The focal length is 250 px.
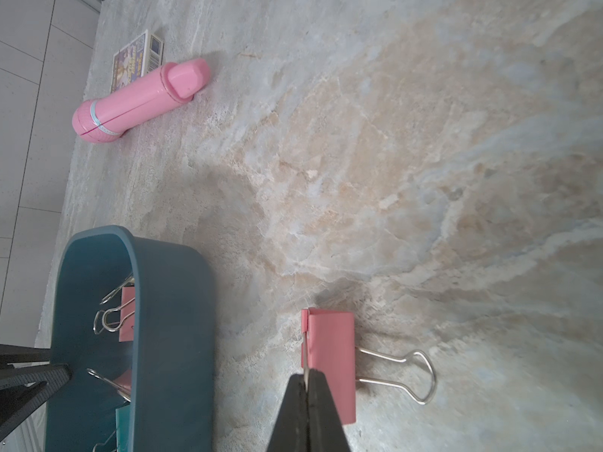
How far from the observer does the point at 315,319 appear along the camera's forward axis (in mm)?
125

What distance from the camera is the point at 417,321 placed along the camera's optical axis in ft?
0.40

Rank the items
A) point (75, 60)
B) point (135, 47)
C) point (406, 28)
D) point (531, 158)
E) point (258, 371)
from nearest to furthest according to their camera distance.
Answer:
point (531, 158)
point (406, 28)
point (258, 371)
point (135, 47)
point (75, 60)

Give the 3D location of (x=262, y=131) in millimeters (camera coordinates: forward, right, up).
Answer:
(199, -30, 67)

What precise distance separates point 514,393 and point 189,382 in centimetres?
18.8

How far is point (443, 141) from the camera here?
127 millimetres

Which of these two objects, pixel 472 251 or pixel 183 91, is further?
pixel 183 91

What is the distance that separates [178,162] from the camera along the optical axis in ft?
0.86

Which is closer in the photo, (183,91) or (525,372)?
(525,372)

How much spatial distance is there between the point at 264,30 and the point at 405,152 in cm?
15.5

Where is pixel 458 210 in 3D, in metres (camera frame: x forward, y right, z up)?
(0.119, 0.074, 0.006)

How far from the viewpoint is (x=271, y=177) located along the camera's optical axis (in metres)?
0.19

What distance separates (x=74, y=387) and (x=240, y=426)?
0.586ft

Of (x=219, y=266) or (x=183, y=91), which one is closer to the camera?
(x=219, y=266)

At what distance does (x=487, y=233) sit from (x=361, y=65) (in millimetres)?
114

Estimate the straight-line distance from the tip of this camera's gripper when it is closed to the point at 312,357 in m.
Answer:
0.03

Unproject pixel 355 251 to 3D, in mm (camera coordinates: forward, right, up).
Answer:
(146, 31, -14)

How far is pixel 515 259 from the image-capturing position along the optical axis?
105 mm

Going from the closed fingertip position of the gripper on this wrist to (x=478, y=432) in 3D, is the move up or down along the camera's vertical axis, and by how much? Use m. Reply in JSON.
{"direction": "down", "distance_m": 0.028}

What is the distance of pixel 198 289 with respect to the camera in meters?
0.19

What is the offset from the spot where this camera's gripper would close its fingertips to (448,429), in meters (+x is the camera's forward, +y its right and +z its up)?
(0.018, 0.065, -0.032)

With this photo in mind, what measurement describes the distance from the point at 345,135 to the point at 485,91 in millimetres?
70

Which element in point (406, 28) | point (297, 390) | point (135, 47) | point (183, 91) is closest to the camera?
point (297, 390)

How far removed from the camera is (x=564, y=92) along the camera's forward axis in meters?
0.10

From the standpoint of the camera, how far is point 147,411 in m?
0.15

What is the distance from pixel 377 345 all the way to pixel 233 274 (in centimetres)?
11.9

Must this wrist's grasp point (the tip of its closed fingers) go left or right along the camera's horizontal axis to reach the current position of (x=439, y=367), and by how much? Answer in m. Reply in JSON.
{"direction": "right", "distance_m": 0.063}
